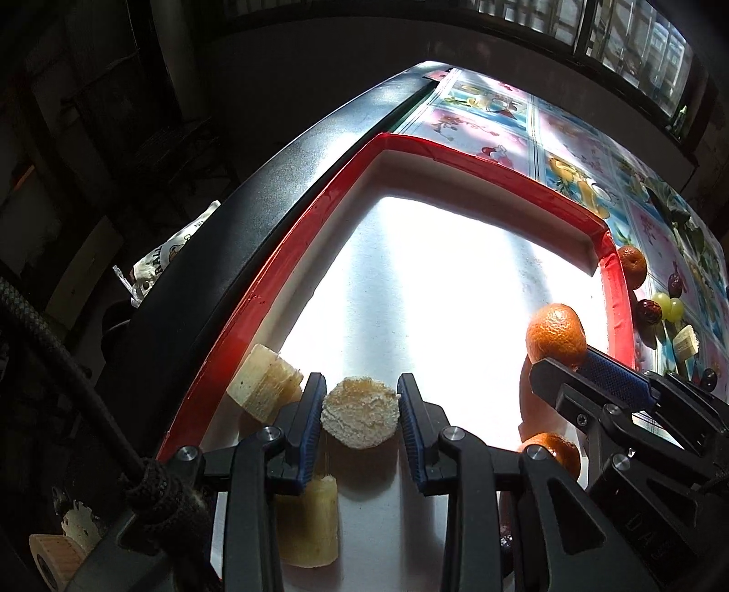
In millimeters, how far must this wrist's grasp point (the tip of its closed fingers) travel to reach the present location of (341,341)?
23

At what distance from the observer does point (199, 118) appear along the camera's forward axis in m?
0.958

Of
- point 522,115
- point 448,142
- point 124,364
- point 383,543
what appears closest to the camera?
point 383,543

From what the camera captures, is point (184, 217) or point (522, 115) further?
point (184, 217)

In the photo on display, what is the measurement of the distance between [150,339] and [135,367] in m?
0.021

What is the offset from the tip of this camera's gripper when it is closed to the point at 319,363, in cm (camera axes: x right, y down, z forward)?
(-2.0, -0.8, 0.5)

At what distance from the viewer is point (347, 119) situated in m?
0.249

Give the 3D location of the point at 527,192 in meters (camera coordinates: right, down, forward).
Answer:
(0.126, -0.088, 0.174)

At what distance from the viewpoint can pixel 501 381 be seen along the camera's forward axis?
13.0 centimetres

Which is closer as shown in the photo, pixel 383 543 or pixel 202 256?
pixel 383 543

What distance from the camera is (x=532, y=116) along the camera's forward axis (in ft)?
0.973

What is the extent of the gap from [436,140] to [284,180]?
158mm

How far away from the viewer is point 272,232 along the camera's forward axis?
0.172 meters

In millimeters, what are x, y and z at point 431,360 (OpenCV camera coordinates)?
(35, 26, 136)

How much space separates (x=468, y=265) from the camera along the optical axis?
16.4 centimetres

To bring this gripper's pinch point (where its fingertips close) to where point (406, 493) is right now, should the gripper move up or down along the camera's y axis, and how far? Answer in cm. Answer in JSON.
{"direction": "down", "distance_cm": 4.8}

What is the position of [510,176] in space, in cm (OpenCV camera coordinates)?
(11.2, -9.9, 17.2)

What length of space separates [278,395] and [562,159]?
38.6 cm

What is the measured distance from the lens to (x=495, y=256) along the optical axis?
167 millimetres

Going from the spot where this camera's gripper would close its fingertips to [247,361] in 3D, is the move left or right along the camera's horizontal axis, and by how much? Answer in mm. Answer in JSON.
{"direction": "left", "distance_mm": 48}

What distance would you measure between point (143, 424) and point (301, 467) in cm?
11.7

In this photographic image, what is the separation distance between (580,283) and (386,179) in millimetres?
166

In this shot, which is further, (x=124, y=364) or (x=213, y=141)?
(x=213, y=141)

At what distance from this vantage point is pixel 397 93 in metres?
0.292

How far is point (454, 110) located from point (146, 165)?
1200mm

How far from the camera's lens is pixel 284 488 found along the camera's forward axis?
6.5 cm

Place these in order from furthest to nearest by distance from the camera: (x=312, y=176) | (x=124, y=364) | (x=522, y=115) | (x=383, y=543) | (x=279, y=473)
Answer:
(x=522, y=115) > (x=312, y=176) > (x=124, y=364) > (x=383, y=543) > (x=279, y=473)
